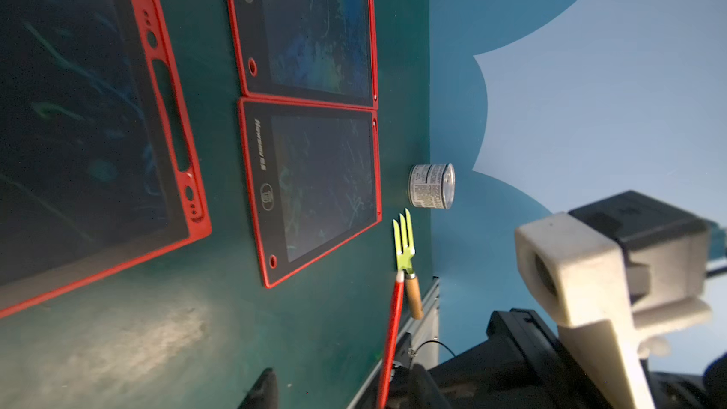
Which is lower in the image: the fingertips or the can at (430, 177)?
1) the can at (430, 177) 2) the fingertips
2

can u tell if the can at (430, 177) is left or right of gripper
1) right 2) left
1

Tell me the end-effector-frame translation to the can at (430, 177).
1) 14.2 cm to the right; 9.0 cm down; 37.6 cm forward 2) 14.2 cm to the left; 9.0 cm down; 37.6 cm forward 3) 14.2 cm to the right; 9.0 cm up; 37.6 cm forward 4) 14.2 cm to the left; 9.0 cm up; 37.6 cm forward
1

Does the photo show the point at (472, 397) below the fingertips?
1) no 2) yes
2

